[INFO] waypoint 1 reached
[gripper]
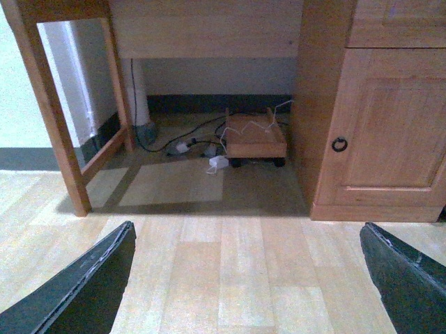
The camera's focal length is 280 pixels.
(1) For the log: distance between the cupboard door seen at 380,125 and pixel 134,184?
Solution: Roughly 864mm
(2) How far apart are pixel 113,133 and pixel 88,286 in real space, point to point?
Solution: Roughly 1297mm
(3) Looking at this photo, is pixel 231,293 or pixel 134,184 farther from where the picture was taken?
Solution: Pixel 134,184
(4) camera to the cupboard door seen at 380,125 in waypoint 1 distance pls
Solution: Roughly 734mm
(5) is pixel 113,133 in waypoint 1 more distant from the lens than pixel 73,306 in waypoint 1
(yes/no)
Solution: Yes
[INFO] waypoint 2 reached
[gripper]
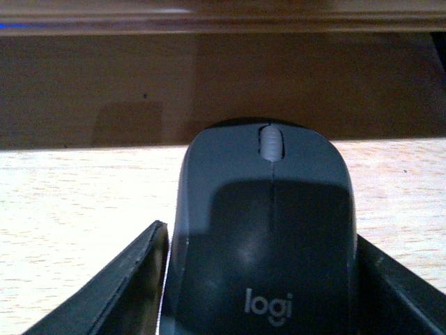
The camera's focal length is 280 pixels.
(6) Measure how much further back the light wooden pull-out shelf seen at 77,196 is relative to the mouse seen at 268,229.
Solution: Roughly 30mm
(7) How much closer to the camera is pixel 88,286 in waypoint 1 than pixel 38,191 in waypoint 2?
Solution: 39mm
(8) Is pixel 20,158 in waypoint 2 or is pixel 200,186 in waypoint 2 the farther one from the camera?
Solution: Pixel 20,158 in waypoint 2
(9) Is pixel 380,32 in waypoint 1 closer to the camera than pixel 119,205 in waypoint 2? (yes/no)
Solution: No
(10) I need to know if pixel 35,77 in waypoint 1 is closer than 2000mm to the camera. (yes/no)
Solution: Yes
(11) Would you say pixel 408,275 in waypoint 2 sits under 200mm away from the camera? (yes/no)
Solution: Yes
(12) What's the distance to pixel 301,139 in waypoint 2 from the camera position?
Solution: Roughly 97mm
